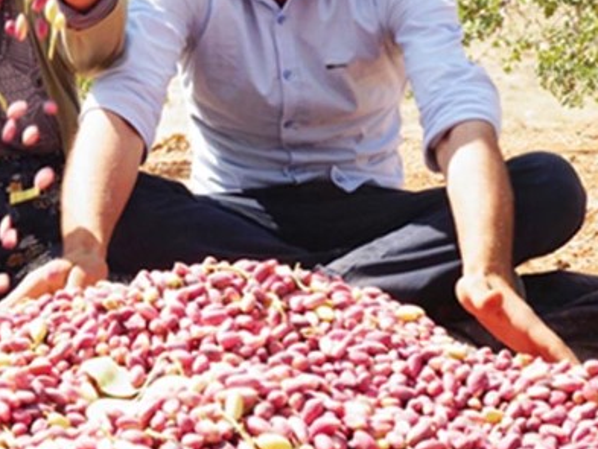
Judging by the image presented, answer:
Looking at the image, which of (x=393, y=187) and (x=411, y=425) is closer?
(x=411, y=425)

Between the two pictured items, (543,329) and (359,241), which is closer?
(543,329)

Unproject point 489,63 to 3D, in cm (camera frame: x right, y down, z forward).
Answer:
(533, -454, 3524)

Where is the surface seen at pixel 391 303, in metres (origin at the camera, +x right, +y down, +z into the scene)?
(0.20, 0.17, 2.69)

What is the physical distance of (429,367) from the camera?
234 cm

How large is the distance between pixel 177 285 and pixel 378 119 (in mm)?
1084

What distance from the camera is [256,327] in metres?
2.37

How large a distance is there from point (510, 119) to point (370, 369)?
19.7 meters

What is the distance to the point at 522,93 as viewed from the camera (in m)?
29.2

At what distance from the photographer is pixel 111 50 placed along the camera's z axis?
9.80 ft

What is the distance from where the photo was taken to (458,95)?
2931 mm

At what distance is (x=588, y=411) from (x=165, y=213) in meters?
1.25

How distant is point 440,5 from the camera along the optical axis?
3123 millimetres

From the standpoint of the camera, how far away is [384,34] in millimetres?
3284

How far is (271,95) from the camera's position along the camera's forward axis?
3249mm

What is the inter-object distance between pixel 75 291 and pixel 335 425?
77 cm

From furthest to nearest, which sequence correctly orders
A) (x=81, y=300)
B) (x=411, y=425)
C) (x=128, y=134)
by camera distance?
(x=128, y=134) → (x=81, y=300) → (x=411, y=425)

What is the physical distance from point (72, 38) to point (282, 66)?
0.57m

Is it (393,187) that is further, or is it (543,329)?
(393,187)

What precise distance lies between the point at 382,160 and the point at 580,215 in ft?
1.87

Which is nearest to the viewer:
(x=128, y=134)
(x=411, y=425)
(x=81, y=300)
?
(x=411, y=425)

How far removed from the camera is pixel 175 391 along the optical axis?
2.04 metres

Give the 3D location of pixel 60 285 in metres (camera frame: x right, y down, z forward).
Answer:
(-0.51, 0.13, 2.63)
